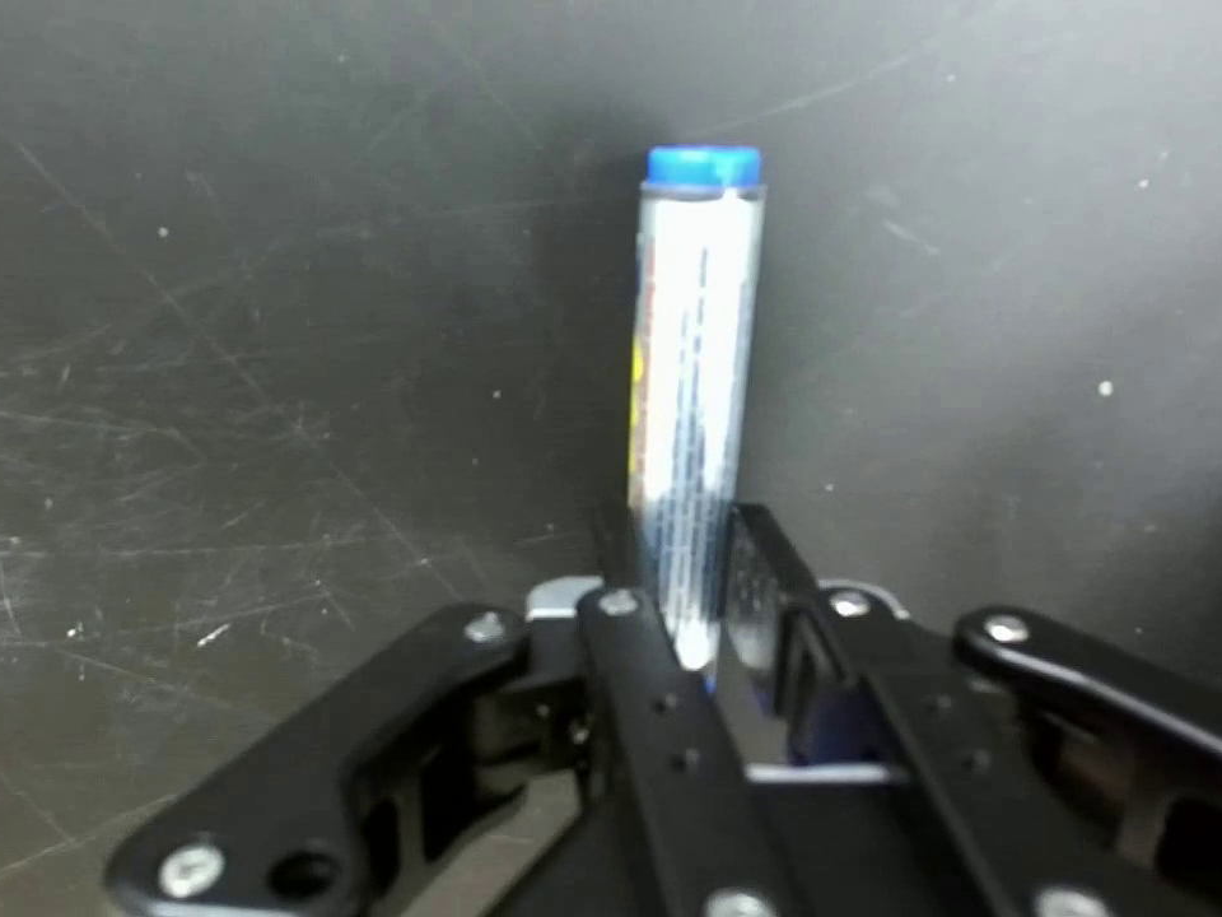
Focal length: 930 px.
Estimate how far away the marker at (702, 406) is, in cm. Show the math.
True size: about 1.8 cm
Opposite edges: (632, 401), (742, 410)
Size in the image = sqrt((742 - 632)^2 + (410 - 401)^2) = 110 px
Distance from the camera = focal length * true size / size in the image = 930 * 1.8 / 110 = 15.2 cm
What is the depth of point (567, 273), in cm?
16.6
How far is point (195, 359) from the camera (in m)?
0.174
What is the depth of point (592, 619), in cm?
12.4
